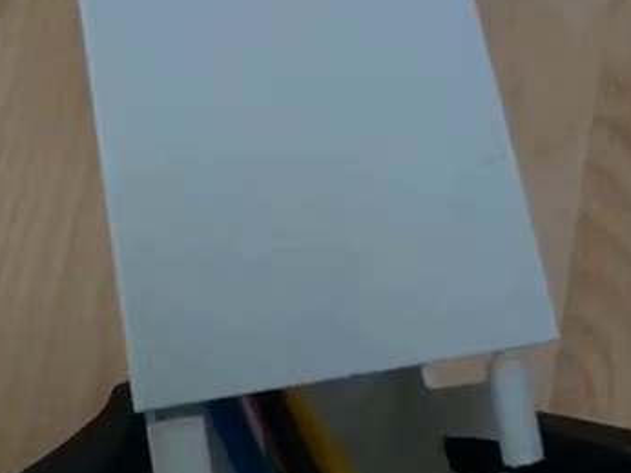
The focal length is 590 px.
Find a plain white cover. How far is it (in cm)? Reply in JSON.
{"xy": [325, 251], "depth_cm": 7.3}
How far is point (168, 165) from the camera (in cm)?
7.3
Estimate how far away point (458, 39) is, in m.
0.076
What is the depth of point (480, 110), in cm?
7.6
